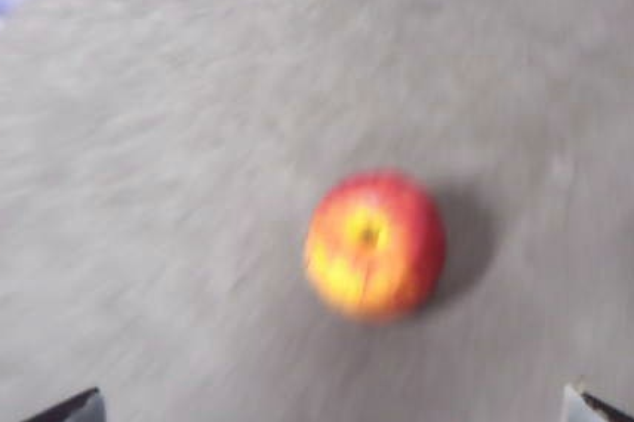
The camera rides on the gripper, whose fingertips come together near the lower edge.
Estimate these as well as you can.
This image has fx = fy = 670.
Fingertips to the apple: how far? Answer: It measures 7.7 in.
